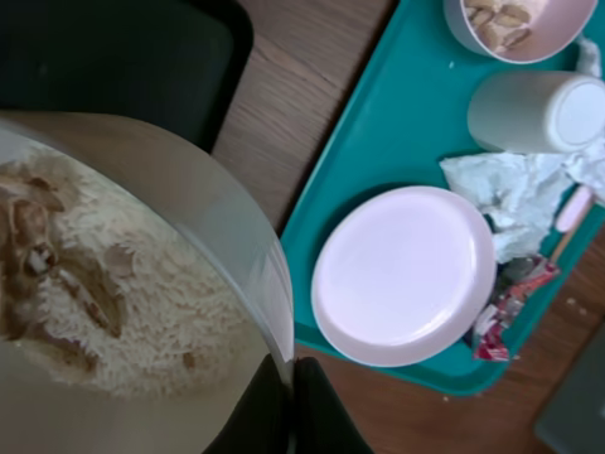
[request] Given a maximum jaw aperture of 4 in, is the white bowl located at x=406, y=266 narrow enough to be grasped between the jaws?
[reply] no
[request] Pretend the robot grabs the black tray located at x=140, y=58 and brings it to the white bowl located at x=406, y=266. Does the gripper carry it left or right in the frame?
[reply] right
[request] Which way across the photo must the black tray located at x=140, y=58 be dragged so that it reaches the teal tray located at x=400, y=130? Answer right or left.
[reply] right
